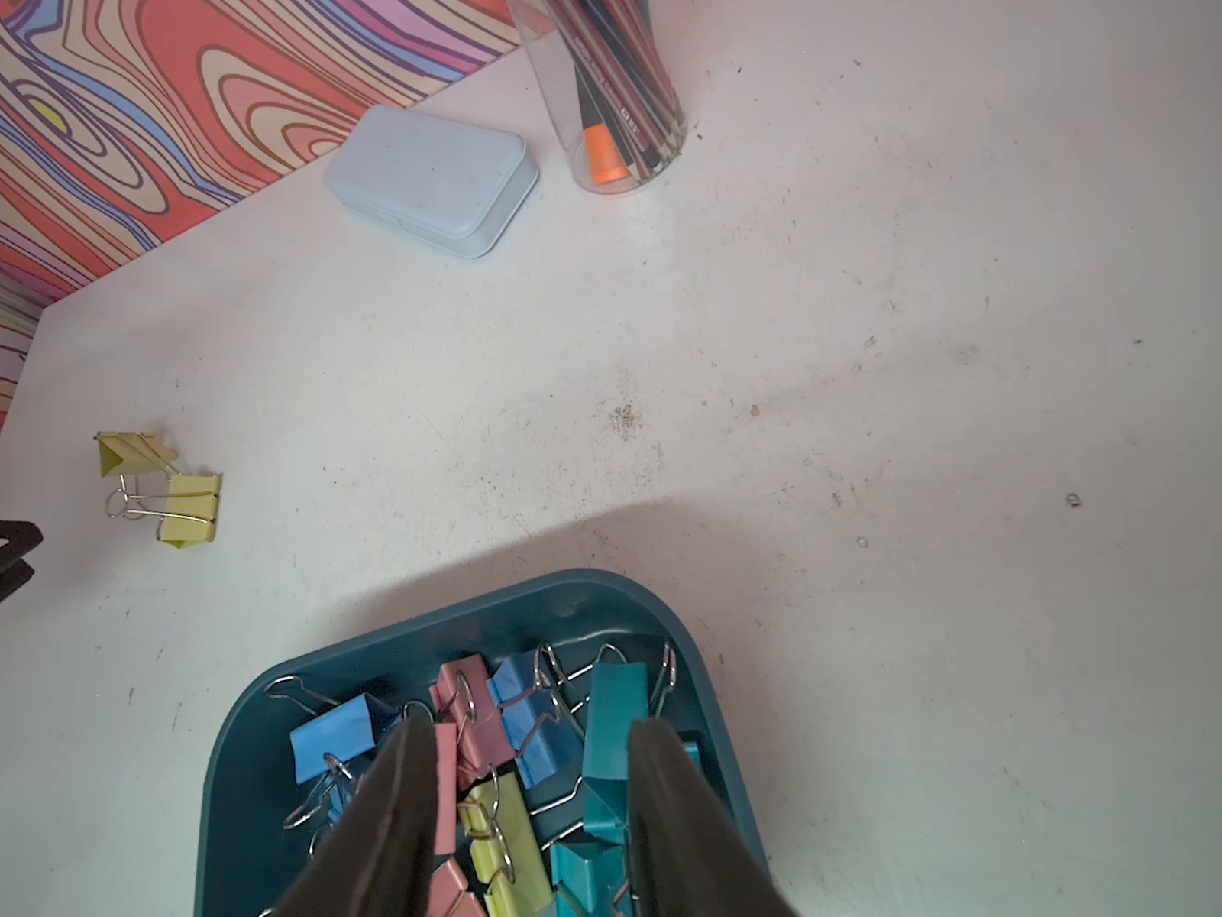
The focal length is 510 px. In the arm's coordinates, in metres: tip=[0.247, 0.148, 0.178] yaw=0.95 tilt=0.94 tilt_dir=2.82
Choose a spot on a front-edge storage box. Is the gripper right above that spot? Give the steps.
Front-edge storage box: at (546, 606)
Where the gripper would land: (681, 722)
Gap right in the picture ≈ -0.050 m
Gap up in the picture ≈ 0.046 m
Picture right, in the arm's axes = (cos(yaw), sin(yaw)) = (cos(0.95), sin(0.95)) = (0.582, 0.813)
Picture up, in the arm's axes = (-sin(yaw), cos(yaw)) = (-0.813, 0.582)
Move = gap right · picture right + gap up · picture up = -0.050 · (0.582, 0.813) + 0.046 · (-0.813, 0.582) = (-0.066, -0.014) m
Target = tip + move = (0.247, 0.148) + (-0.066, -0.014) = (0.181, 0.134) m
Length of the move = √((-0.066)² + (-0.014)²) = 0.067 m
Lined up (within 0.02 m)? 0.067 ≥ 0.02, so no
